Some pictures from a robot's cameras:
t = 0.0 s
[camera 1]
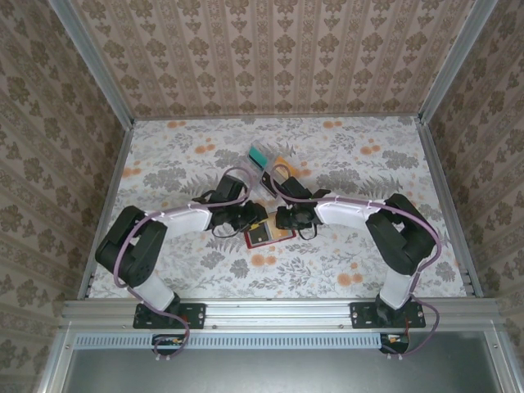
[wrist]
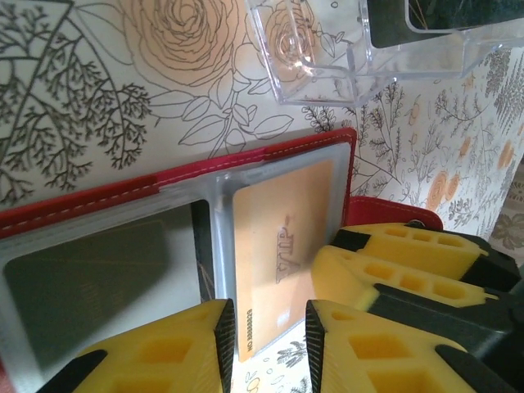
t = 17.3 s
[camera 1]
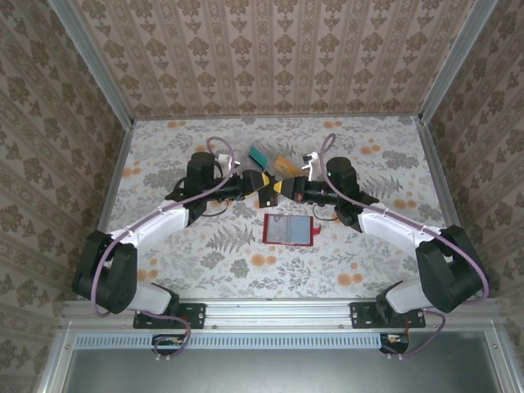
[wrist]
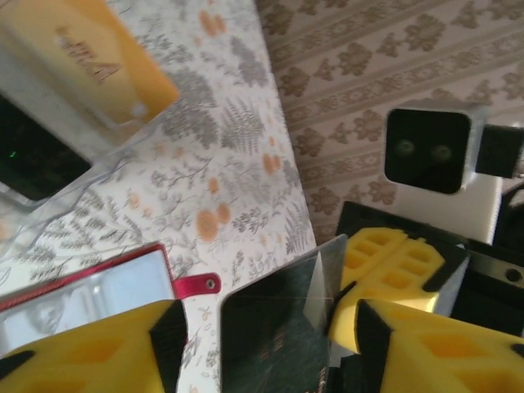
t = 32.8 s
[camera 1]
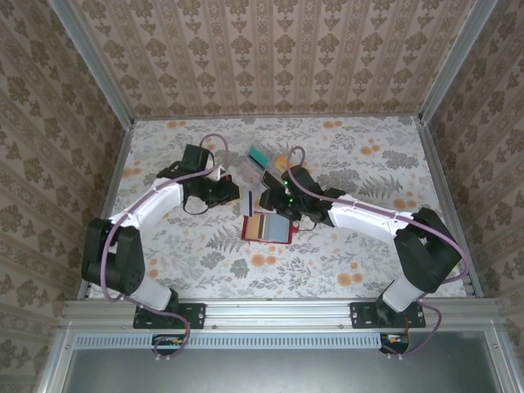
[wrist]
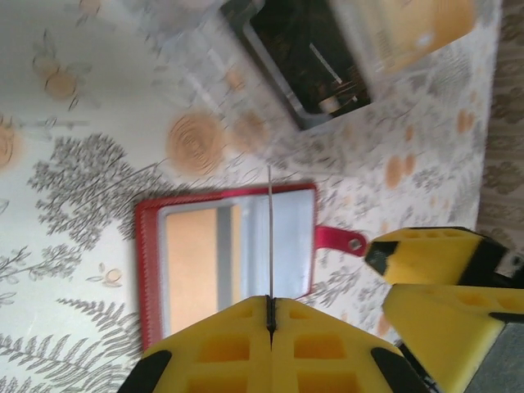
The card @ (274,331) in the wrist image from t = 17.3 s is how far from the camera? 3.6 inches
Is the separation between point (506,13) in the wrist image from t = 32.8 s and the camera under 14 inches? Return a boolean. False
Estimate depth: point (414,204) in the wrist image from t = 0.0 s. 9.9 inches
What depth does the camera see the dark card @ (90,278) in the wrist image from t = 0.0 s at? 3.6 inches
